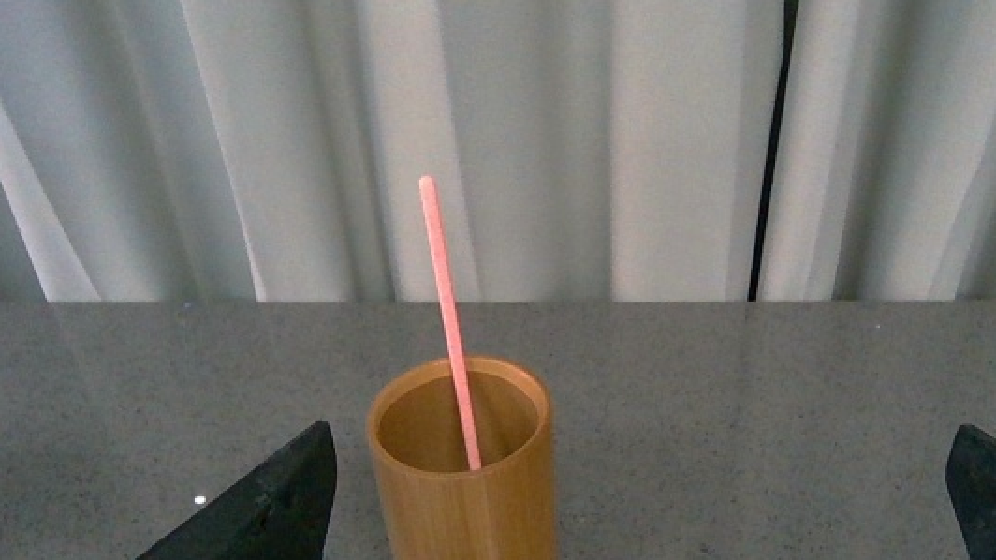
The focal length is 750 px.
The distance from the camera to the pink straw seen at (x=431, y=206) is 0.349 metres.
